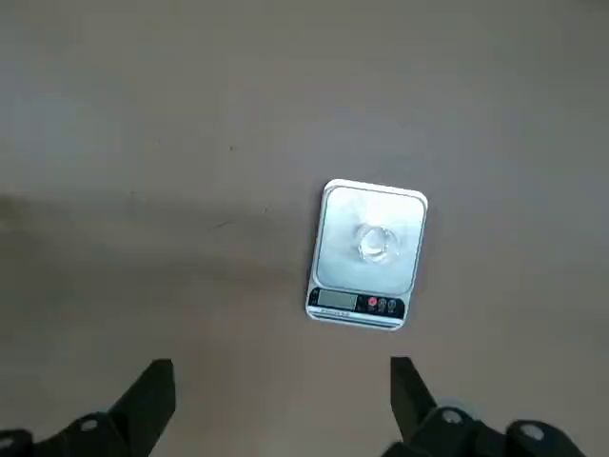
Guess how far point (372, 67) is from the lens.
506 millimeters
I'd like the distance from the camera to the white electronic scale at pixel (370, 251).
499 millimeters
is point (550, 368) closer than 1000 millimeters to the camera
Yes
